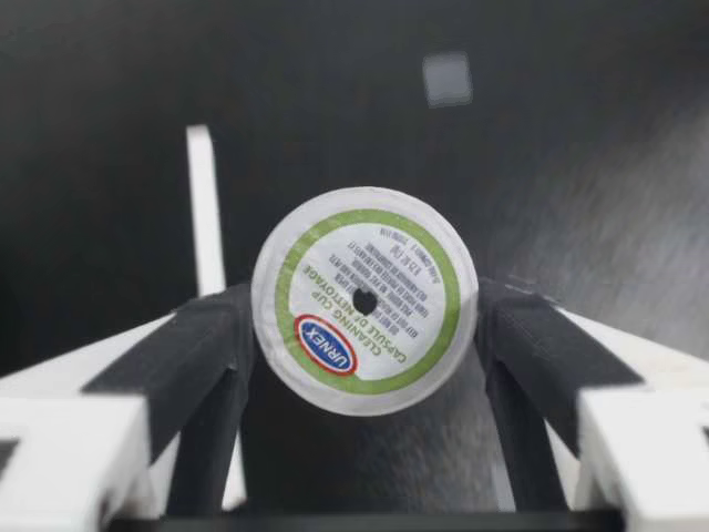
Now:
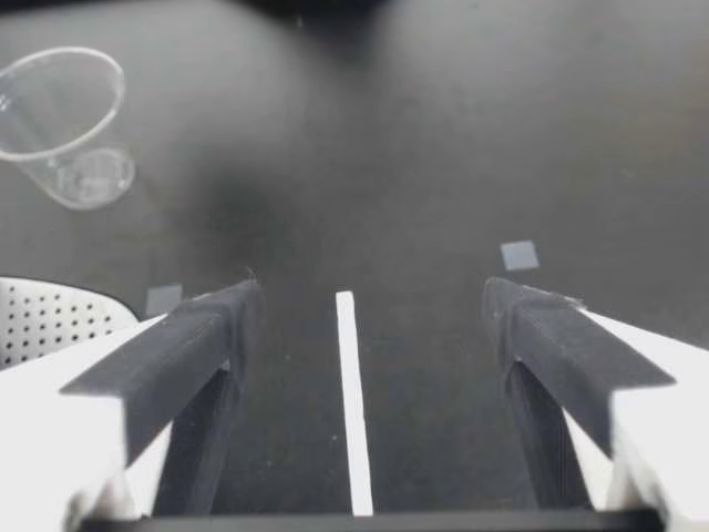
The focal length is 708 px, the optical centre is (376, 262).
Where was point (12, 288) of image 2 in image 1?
out of view
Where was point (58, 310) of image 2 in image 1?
out of view
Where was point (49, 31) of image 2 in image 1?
out of view
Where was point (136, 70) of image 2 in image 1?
out of view
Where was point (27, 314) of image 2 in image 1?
out of view
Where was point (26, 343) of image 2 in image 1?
out of view
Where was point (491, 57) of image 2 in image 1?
out of view
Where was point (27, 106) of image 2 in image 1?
out of view
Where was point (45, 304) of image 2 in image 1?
out of view
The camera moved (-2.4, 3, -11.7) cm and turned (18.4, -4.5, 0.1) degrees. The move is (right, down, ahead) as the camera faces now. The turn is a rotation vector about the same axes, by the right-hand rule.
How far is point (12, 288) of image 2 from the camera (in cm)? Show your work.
Same point in image 1: out of view, so can't triangulate
Estimated depth: about 38.9 cm
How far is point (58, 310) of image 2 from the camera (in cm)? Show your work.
Same point in image 1: out of view, so can't triangulate
Estimated depth: about 38.0 cm
